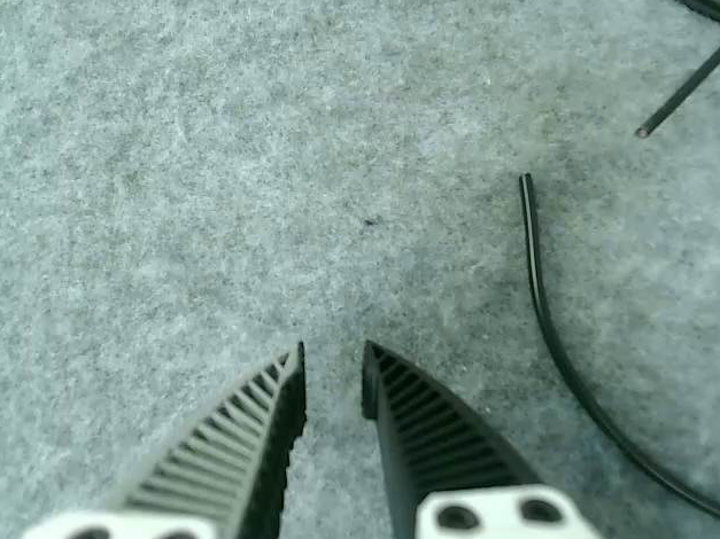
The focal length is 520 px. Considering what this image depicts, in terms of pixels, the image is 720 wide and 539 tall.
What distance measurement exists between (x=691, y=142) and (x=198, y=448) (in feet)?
0.511

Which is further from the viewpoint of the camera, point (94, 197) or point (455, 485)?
point (94, 197)

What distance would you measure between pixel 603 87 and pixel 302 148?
0.316ft

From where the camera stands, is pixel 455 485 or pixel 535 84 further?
pixel 535 84

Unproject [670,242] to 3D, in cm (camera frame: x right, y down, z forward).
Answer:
(8.7, -0.8, 14.6)

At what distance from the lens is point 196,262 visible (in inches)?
6.65

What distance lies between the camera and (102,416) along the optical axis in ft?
0.526

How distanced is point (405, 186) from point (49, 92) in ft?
0.467

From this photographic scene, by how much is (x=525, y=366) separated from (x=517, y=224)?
0.042 metres

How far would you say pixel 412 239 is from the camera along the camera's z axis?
0.519 feet

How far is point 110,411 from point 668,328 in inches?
6.44

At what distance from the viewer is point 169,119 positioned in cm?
18.5

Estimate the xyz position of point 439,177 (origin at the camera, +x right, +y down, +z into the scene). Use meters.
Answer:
(0.025, -0.029, 0.162)

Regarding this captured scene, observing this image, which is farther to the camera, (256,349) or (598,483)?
(256,349)

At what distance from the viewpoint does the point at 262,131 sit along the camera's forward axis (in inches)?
6.99

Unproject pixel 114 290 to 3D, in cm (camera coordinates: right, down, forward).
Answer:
(-8.1, 0.7, 17.1)

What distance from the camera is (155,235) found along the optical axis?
0.174m

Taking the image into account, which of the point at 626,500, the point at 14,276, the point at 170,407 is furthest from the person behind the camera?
the point at 14,276

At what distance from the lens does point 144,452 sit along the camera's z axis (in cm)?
15.6

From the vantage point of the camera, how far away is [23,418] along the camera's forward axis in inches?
6.48

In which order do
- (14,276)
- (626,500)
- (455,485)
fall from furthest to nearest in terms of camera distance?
(14,276) → (626,500) → (455,485)

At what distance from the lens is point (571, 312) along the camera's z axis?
145mm

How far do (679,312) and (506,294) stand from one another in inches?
1.77
